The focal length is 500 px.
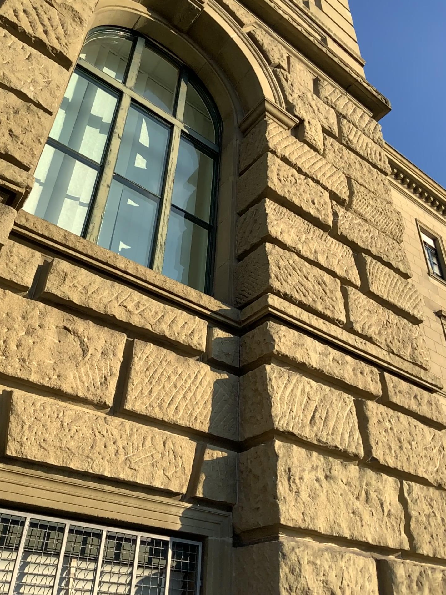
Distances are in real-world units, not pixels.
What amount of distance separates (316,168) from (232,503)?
3.24 metres

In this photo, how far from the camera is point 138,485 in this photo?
102 inches

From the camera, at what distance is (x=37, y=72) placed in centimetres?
298

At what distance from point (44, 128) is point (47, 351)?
1.28 meters

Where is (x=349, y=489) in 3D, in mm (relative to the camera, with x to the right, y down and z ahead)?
(753, 1145, 2985)

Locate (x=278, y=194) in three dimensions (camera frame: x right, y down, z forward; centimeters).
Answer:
(46, -85, 412)

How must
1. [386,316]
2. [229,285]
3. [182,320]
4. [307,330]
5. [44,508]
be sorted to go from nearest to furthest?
[44,508], [182,320], [307,330], [229,285], [386,316]

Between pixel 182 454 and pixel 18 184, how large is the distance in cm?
170

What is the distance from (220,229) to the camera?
4352mm

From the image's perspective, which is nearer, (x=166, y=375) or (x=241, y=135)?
(x=166, y=375)

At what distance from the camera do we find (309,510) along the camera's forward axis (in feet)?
8.93

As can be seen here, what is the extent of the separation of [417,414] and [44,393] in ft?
9.05

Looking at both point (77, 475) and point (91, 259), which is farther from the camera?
point (91, 259)

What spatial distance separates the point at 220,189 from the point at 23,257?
91.8 inches

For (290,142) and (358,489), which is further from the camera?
(290,142)

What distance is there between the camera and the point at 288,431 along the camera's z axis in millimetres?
2954

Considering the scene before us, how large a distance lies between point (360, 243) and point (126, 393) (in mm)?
2806

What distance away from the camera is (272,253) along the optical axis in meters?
3.73

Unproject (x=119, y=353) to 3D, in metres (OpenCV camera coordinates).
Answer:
(-0.59, 0.32, 2.86)

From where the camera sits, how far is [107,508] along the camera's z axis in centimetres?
248

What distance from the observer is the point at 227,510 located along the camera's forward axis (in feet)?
9.42

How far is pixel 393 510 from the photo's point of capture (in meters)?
3.14

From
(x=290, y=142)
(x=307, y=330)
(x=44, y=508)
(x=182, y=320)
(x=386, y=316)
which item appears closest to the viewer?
(x=44, y=508)
